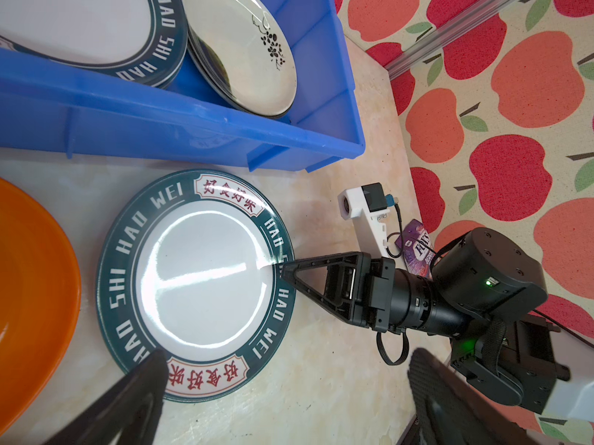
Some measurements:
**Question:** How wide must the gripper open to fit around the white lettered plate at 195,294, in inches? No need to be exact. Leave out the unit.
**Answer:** 6

